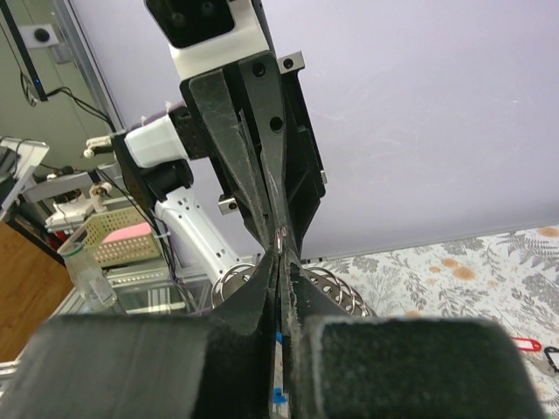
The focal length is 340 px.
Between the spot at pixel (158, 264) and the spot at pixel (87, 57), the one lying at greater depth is the spot at pixel (158, 264).
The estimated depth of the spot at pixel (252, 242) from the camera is 0.871 m.
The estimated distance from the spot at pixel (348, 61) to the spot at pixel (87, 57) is 0.503 m.
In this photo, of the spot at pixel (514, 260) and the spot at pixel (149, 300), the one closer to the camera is the spot at pixel (514, 260).
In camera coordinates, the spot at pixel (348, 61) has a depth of 0.665 m.
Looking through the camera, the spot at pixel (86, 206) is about 1.307 m away.
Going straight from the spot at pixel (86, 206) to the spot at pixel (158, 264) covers 0.583 m.
